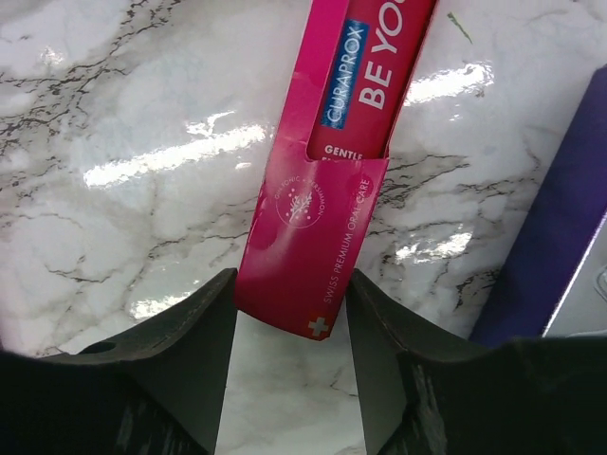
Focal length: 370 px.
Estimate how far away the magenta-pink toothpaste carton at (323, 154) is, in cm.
11.2
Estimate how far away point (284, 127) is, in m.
0.111
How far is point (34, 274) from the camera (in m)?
0.169
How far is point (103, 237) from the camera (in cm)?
16.2
